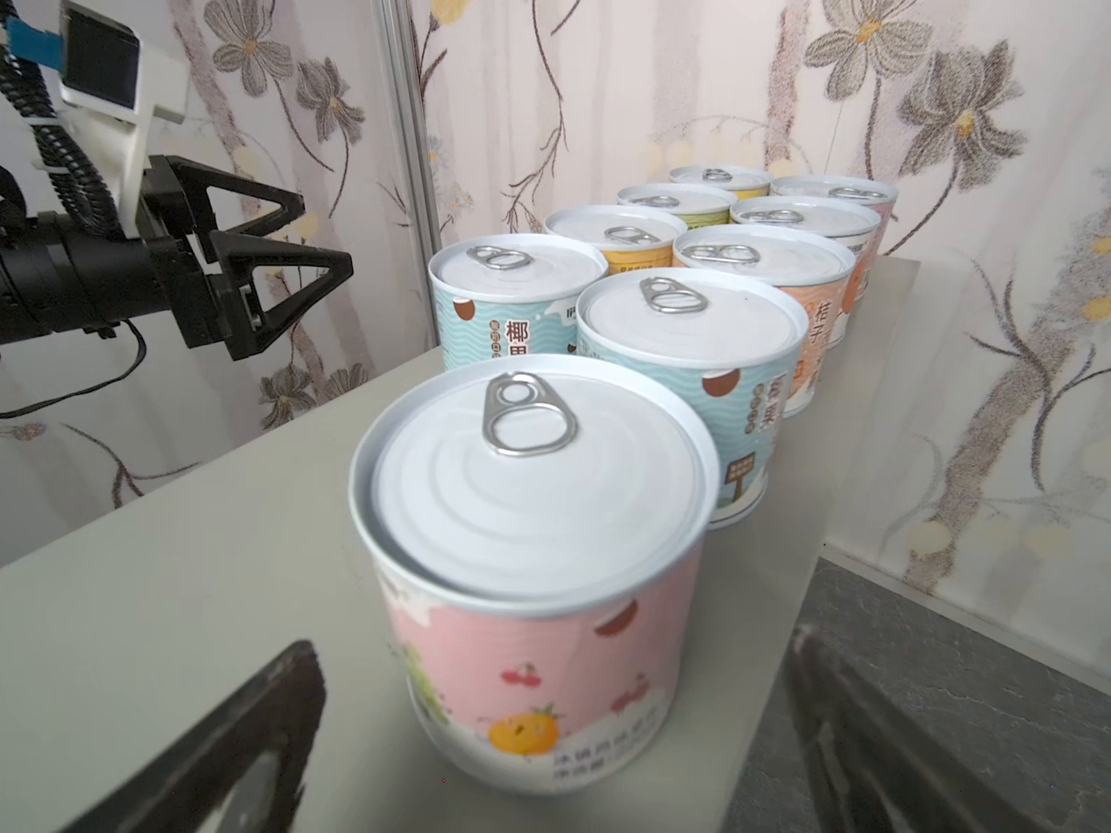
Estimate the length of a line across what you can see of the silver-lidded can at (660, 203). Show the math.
Actual size ~ 6.6 cm
Edges: (618, 201), (729, 208)
Size in pixels = sqrt((729 - 618)**2 + (208 - 201)**2) = 111 px
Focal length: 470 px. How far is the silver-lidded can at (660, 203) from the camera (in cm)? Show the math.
Distance from the camera = focal length * actual size / size in pixels = 470 * 6.6 / 111 = 27.9 cm
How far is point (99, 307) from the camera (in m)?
0.263
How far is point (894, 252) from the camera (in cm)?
46.4
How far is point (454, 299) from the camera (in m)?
0.178
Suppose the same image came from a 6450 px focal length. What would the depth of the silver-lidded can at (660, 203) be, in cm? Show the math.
Distance from the camera = focal length * actual size / size in pixels = 6450 * 6.6 / 111 = 383.5 cm
